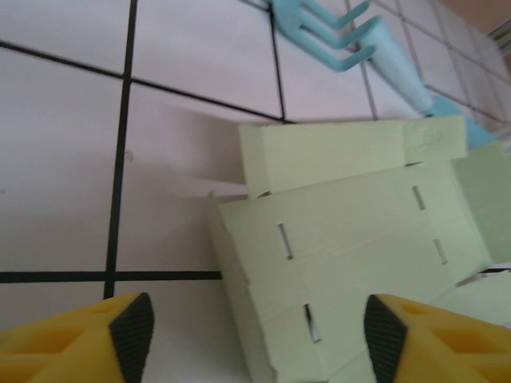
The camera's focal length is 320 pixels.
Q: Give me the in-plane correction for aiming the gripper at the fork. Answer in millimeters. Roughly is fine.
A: Right 32 mm, then up 82 mm.
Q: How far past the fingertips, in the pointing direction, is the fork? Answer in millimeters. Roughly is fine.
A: 215 mm.
